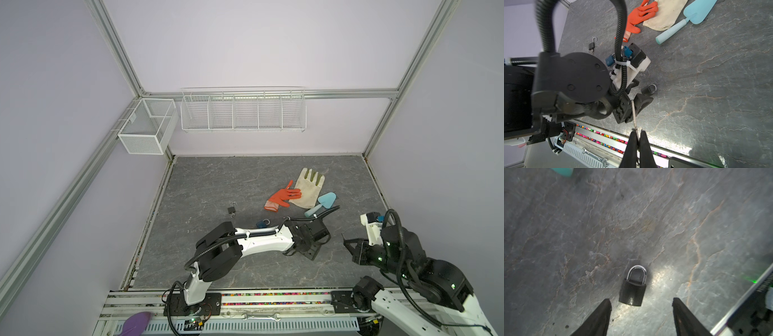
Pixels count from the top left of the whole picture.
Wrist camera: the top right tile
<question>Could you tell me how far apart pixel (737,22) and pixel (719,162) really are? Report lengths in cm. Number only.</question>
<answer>32.2</answer>
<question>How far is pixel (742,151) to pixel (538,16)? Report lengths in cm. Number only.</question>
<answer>37.5</answer>
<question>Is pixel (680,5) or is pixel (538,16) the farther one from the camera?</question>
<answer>pixel (680,5)</answer>
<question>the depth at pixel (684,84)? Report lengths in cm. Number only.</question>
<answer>29.7</answer>
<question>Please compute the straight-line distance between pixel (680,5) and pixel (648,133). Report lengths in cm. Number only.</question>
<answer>38.7</answer>
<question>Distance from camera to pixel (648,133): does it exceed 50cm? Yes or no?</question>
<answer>no</answer>
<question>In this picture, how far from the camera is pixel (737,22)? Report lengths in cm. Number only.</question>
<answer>26.3</answer>
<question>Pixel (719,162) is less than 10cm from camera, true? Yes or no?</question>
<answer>no</answer>
